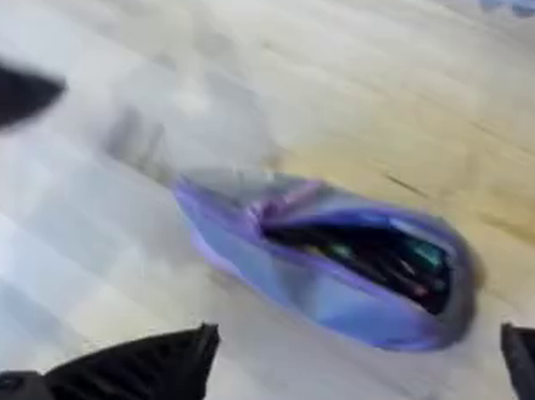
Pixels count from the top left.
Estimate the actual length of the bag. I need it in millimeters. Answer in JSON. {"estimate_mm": 207}
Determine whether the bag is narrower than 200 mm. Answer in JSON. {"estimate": true}
